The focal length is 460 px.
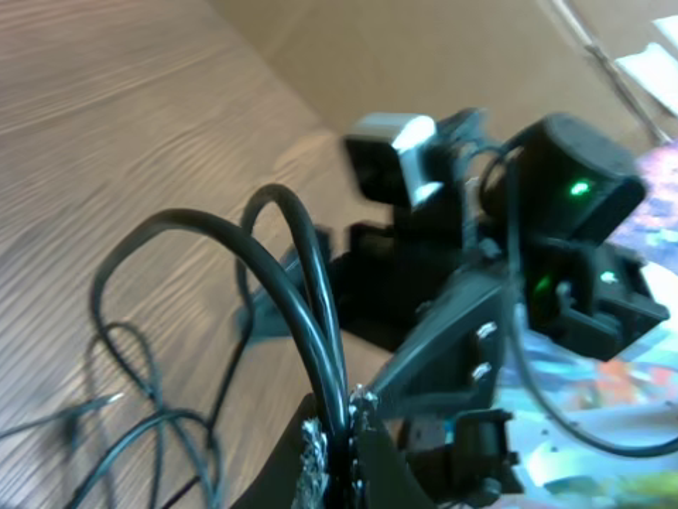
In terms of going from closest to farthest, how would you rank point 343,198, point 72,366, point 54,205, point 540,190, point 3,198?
point 540,190
point 72,366
point 3,198
point 54,205
point 343,198

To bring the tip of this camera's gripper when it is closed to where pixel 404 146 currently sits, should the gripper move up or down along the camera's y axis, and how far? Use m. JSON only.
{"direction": "up", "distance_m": 0.084}

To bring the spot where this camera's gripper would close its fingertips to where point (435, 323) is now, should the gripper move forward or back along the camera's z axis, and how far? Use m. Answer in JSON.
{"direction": "forward", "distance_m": 0.092}

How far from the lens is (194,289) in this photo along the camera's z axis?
52.1 cm

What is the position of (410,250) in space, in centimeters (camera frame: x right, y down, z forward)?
(3.8, -0.2, 24.3)

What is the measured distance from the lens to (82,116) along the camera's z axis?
0.54 m

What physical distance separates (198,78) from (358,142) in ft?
1.93

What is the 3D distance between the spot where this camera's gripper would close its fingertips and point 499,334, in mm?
129

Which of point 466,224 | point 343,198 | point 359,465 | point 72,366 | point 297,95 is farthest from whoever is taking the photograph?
point 297,95

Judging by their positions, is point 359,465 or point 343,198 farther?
point 343,198

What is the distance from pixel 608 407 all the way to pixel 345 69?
0.69 m

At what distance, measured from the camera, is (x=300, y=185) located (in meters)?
0.76

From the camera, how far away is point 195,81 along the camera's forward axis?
713 mm

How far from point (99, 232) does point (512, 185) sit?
408 mm

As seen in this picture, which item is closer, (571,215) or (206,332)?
(571,215)

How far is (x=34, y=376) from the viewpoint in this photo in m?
0.38

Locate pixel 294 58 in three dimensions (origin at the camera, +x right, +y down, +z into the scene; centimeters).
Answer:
(-8.4, -37.3, 87.5)

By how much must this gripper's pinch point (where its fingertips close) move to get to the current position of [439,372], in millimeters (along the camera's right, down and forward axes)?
(43, 17, 101)

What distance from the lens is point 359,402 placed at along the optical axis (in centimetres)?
8.7

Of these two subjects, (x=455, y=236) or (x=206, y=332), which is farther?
(x=206, y=332)

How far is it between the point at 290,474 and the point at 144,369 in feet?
1.39

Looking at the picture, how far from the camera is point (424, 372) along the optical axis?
19.0 centimetres

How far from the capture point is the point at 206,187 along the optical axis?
0.61 m

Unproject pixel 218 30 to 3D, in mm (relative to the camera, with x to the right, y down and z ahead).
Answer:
(-219, -406, 832)

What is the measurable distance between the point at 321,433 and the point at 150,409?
0.40 meters

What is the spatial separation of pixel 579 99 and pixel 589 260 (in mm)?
610

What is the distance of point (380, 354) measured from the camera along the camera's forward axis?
676 mm
